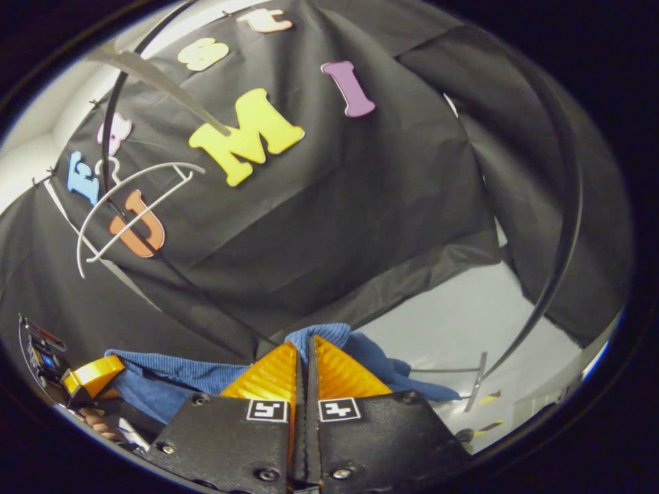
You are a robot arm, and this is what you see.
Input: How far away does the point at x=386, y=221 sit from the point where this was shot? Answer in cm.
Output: 89.0
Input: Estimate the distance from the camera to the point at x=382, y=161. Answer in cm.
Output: 75.8
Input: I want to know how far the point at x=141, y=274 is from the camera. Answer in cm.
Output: 75.0
